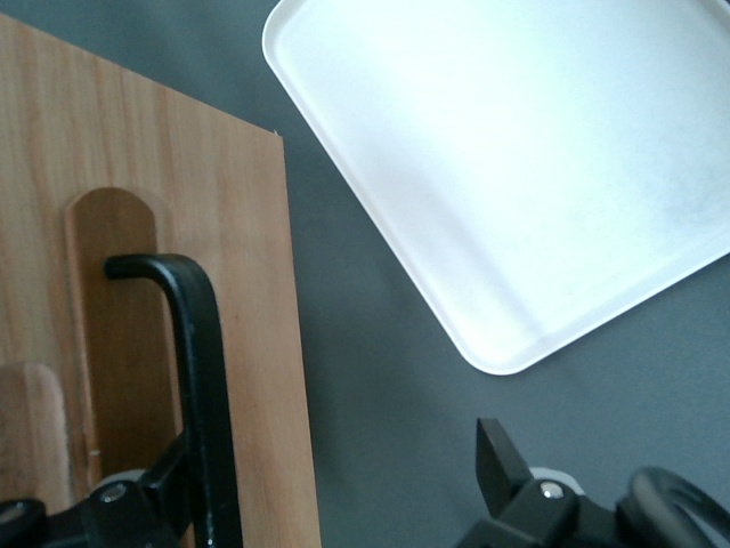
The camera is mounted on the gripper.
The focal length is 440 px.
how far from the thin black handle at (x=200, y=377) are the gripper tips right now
6 cm.
